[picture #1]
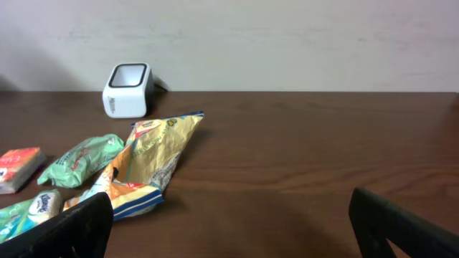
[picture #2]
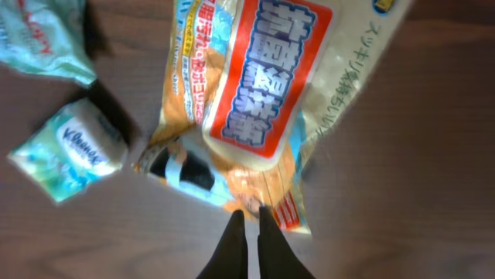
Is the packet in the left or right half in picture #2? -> Left.
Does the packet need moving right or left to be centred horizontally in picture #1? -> Right.
